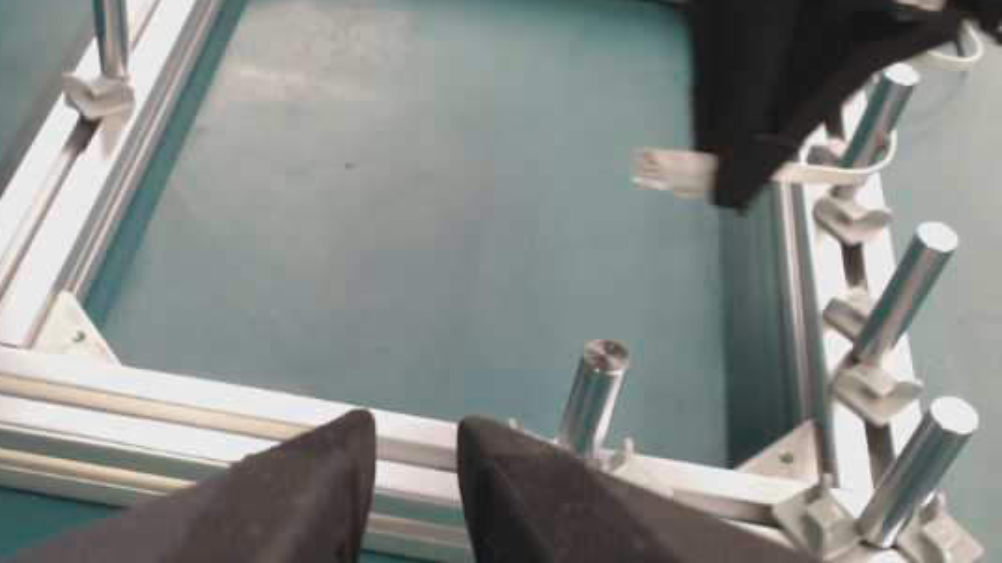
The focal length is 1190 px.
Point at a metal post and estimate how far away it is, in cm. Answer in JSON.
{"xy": [917, 472], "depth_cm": 31.4}
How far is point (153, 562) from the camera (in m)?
0.086
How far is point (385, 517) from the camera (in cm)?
34.3
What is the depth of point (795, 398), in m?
0.394
